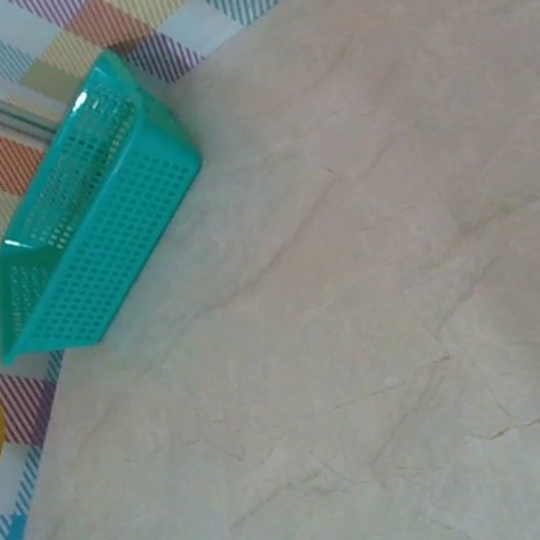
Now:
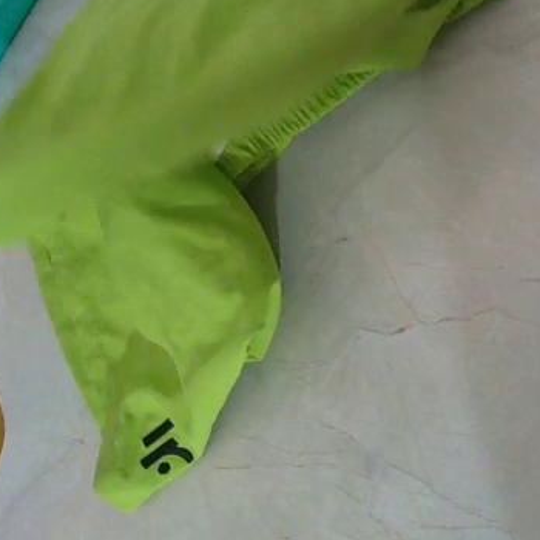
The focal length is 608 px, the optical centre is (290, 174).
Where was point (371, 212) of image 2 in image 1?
[467, 333]
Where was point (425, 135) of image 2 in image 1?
[504, 266]
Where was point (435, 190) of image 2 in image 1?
[517, 311]
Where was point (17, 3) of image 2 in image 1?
[179, 184]
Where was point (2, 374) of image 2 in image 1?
[164, 498]
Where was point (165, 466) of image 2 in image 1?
out of view
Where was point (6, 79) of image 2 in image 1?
[170, 244]
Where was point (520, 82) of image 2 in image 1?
out of view
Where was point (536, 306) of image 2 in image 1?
out of view
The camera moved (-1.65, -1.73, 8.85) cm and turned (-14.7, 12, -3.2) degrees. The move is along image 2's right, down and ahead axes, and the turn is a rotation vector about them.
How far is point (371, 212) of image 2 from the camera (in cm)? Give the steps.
Same point in image 1: (467, 333)
Lens distortion: small
With the camera's turn undone = (467, 333) rotated by (14.7, -12, 3.2) degrees = (327, 176)
Parallax in x = 327 - 371 = -44 px
Pixels from centre = 327 - 290 = 37 px
Depth = (focal length × move right - pixels from centre × move ahead) / parallax = (608 × (-1.65) - 37 × 8.85) / (-44) = (-1003.2 - 327.45) / (-44) = -1330.65 / (-44) = 30.2 cm
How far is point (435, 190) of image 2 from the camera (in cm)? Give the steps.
Same point in image 1: (517, 311)
Lens distortion: small
With the camera's turn undone = (517, 311) rotated by (14.7, -12, 3.2) degrees = (373, 157)
Parallax in x = 373 - 435 = -62 px
Pixels from centre = 373 - 290 = 83 px
Depth = (focal length × move right - pixels from centre × move ahead) / parallax = (608 × (-1.65) - 83 × 8.85) / (-62) = (-1003.2 - 734.55) / (-62) = -1737.75 / (-62) = 28.0 cm
